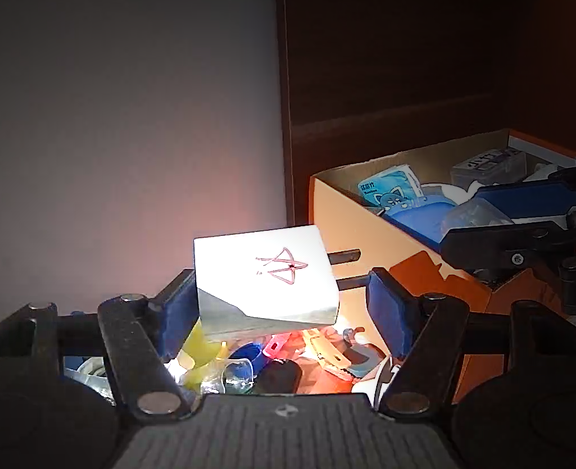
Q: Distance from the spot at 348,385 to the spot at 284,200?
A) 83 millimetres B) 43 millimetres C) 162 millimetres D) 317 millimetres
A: C
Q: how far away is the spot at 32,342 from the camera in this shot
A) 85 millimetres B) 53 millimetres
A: A
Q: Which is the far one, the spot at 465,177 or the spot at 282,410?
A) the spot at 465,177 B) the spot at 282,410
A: A
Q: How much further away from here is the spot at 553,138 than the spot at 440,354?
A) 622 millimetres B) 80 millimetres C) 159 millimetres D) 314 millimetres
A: D
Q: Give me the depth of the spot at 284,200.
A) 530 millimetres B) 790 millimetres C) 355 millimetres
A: C
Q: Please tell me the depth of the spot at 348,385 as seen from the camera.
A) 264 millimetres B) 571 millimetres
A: A
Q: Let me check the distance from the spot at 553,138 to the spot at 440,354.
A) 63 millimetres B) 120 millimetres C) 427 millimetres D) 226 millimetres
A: C
